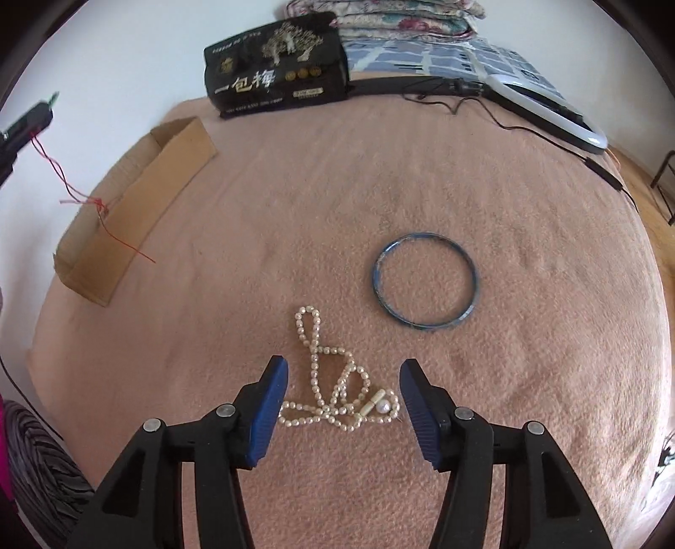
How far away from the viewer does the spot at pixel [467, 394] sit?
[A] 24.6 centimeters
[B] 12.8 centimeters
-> B
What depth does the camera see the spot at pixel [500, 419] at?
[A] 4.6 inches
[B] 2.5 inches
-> A
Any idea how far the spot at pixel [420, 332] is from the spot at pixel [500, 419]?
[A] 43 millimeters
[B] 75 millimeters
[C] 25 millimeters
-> B
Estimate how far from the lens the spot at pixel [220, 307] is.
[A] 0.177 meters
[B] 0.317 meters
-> A
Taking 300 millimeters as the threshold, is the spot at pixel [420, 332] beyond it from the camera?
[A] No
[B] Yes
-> A
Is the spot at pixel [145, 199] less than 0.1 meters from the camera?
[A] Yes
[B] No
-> B
